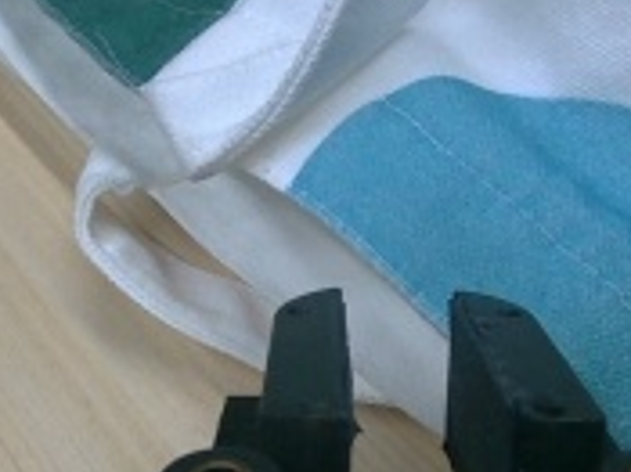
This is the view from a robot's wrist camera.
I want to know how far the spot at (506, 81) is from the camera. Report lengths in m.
The spot at (506, 81) lies at roughly 0.152 metres from the camera.
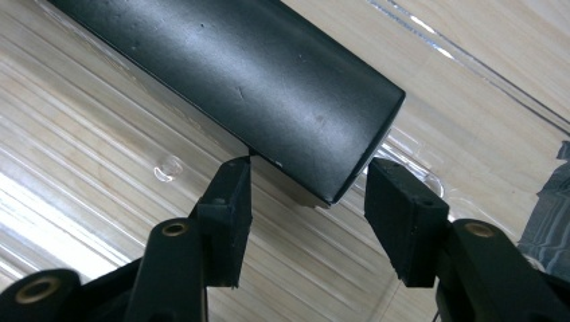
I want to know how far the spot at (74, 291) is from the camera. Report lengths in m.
The spot at (74, 291) lies at roughly 0.053 metres from the camera.
